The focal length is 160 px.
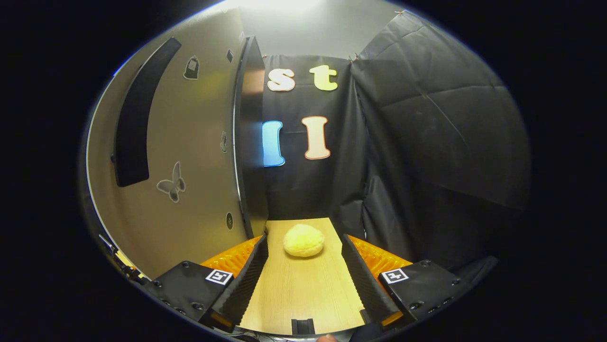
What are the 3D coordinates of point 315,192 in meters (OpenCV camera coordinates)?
(0.071, 0.125, 0.927)

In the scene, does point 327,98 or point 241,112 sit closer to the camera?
point 241,112

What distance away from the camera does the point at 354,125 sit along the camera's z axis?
854 mm

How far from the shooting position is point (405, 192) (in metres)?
0.565

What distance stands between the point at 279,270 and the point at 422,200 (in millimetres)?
601

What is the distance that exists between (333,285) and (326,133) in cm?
85.3

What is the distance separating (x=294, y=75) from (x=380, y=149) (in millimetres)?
772

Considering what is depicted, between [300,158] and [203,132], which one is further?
[300,158]

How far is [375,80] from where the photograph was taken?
0.587 m

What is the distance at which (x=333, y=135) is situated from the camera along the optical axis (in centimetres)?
88.1

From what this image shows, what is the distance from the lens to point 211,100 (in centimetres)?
20.9

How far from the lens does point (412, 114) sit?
0.429 metres

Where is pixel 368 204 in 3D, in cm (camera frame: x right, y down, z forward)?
(38.7, 20.2, 83.4)

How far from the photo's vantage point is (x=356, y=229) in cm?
88.0

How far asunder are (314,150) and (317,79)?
57.0cm

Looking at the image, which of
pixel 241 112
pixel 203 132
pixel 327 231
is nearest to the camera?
pixel 203 132

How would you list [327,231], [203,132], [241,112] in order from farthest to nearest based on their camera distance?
[327,231] > [241,112] > [203,132]

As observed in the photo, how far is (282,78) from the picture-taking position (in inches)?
31.86

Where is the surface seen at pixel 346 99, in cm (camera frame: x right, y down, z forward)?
(27.9, -55.2, 84.9)

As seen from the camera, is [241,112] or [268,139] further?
[268,139]

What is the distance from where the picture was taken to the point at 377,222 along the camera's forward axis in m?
0.749

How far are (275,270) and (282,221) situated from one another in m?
0.381

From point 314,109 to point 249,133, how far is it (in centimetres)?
58.9
